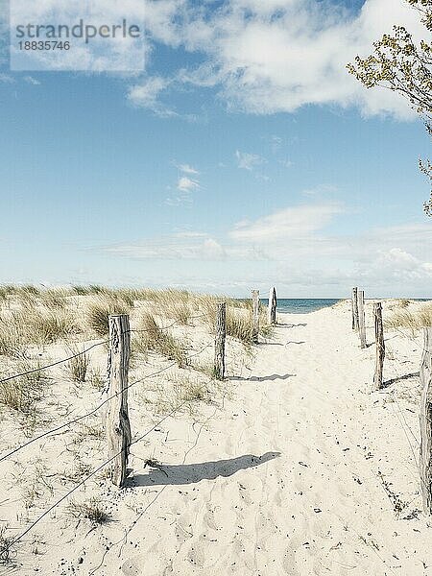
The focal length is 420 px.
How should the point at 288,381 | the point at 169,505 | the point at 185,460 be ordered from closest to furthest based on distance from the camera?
the point at 169,505
the point at 185,460
the point at 288,381

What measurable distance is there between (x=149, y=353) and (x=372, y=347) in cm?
716

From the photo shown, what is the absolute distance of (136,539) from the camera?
409 centimetres

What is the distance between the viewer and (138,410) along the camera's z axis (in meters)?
6.92

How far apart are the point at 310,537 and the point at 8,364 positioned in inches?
229

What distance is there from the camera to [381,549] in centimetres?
411

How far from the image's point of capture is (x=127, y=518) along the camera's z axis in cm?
434

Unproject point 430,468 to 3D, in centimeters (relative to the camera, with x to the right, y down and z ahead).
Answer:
(228, 192, 450)

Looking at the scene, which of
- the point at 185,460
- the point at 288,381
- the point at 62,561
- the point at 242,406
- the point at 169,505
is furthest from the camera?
the point at 288,381

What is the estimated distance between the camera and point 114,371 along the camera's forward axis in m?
4.88

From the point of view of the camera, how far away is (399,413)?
738cm

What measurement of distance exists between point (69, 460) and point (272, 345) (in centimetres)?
939

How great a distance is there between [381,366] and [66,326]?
734 cm

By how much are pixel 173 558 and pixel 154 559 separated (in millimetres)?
176

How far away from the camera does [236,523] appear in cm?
444

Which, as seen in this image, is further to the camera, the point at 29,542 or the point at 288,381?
the point at 288,381

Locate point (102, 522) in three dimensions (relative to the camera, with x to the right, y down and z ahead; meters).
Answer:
(-1.14, 2.35, 4.24)

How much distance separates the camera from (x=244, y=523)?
445cm

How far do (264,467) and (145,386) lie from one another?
3.01 metres

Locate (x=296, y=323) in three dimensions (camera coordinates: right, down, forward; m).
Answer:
(4.06, 1.77, 21.42)

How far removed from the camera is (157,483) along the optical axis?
5.04 meters

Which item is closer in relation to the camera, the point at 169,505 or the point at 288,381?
the point at 169,505
